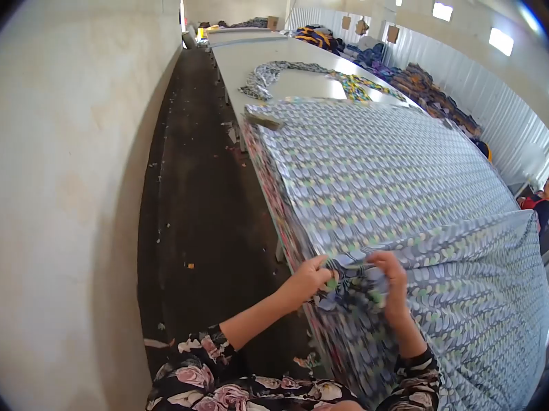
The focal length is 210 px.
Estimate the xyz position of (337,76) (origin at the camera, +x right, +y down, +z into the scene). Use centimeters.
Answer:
(61.6, -126.5, 171.4)

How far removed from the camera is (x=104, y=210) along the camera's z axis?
0.830 metres

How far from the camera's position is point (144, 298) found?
40.89 inches

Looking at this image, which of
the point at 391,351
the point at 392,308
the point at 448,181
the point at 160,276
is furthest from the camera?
the point at 160,276

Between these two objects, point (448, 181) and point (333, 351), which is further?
point (448, 181)

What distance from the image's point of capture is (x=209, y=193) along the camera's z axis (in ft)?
5.766

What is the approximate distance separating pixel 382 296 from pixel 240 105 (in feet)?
3.997

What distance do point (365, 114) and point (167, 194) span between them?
1.626 meters

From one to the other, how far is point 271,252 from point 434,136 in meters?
1.410

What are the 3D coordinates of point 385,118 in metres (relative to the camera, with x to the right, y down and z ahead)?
(0.654, -0.519, 1.038)

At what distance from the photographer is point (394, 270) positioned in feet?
0.935

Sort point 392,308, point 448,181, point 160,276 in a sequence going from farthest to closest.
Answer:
point 160,276
point 448,181
point 392,308

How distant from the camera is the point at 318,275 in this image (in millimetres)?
327

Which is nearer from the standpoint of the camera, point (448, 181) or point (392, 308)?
point (392, 308)

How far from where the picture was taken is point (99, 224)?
0.756 meters

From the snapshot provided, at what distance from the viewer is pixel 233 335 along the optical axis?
30.1cm

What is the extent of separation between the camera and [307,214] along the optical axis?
1.842 ft

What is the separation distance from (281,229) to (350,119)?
2.289 ft

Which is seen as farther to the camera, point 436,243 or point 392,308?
point 436,243

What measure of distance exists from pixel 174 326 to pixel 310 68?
2.506m

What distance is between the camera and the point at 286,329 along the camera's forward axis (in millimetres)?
997

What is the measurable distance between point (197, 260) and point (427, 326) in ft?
4.575

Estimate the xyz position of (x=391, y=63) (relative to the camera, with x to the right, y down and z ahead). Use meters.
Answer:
(2.945, -3.600, 3.780)
